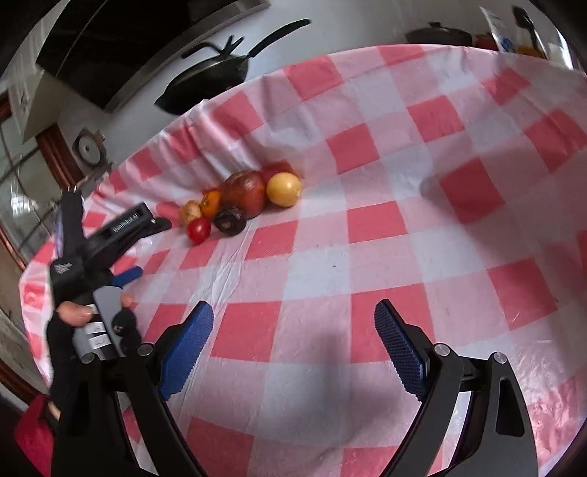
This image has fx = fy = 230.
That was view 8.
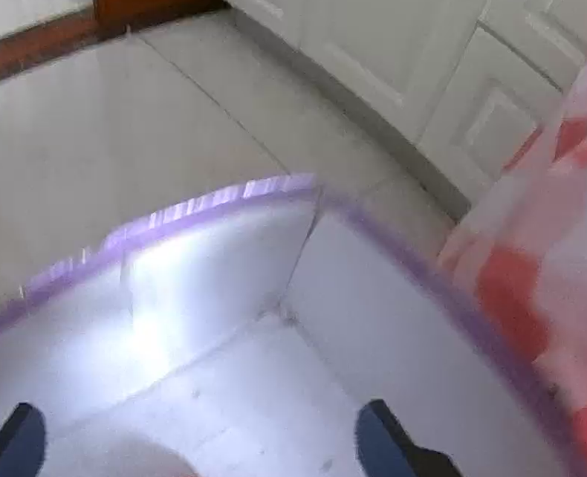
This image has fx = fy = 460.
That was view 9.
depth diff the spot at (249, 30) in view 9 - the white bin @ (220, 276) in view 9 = 107 cm
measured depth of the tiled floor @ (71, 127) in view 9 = 96 cm
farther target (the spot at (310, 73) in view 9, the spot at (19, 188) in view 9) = the spot at (310, 73) in view 9
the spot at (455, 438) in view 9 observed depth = 19 cm
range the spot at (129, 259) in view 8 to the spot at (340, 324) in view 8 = 43 cm
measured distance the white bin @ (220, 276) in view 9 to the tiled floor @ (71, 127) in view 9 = 94 cm
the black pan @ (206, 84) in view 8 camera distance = 43 cm
